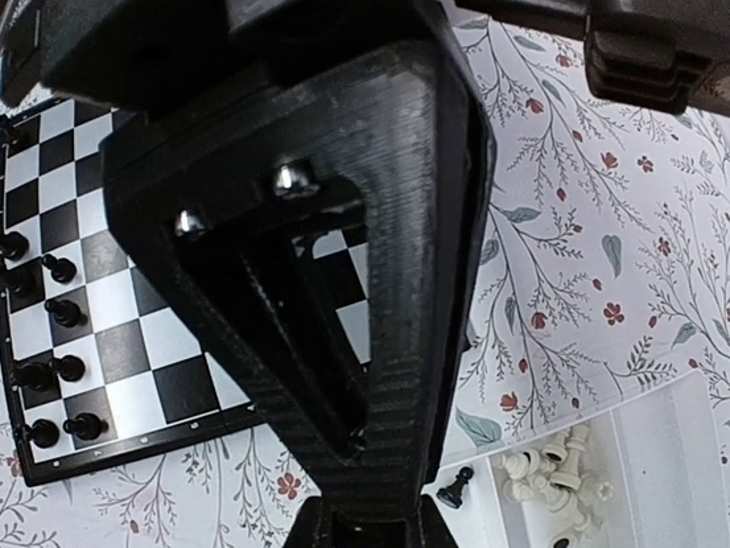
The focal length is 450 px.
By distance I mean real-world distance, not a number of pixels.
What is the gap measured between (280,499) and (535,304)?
7.65 inches

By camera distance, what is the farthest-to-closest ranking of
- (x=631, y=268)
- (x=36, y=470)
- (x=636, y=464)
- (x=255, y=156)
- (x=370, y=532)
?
(x=631, y=268) > (x=636, y=464) > (x=36, y=470) > (x=370, y=532) > (x=255, y=156)

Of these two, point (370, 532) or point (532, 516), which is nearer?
point (370, 532)

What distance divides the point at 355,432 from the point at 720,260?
372mm

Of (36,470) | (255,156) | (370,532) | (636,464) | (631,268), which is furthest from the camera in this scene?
(631,268)

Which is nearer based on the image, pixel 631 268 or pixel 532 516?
pixel 532 516

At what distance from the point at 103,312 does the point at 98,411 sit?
0.190ft

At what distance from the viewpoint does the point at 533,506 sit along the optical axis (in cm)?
23.1

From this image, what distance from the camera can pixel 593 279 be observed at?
28.2 centimetres

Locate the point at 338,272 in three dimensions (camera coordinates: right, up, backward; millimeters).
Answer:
(-15, 1, -252)

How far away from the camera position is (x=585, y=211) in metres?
0.298

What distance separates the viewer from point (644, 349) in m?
0.270

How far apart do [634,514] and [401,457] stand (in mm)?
262

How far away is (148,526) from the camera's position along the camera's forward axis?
0.701ft

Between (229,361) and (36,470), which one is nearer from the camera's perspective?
(229,361)

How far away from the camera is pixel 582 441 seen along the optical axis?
0.235m

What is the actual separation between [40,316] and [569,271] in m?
0.345

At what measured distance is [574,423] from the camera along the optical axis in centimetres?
23.9

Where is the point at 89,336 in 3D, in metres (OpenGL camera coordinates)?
(-0.162, -0.036, -0.229)

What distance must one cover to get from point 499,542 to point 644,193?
279mm

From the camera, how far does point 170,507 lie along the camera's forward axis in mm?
219

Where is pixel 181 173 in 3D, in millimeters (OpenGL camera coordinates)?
(-28, 16, -65)

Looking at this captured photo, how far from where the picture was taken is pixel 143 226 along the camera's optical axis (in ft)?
0.234
